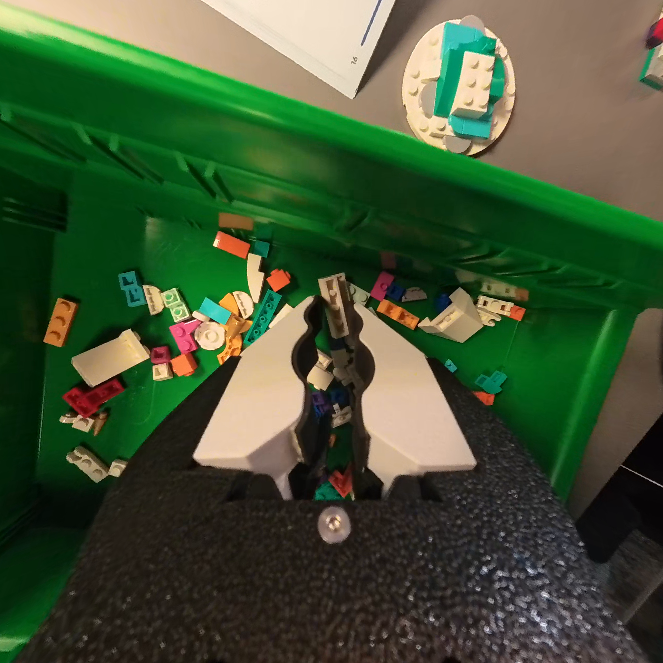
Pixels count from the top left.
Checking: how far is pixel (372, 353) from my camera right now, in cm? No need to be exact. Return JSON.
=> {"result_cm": 10}
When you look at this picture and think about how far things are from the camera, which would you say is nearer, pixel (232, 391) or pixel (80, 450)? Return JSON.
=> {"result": "pixel (232, 391)"}
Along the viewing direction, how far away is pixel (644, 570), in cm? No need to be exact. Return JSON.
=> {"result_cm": 144}
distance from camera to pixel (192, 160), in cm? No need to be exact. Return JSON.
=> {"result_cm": 7}
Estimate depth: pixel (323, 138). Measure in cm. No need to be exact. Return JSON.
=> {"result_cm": 6}
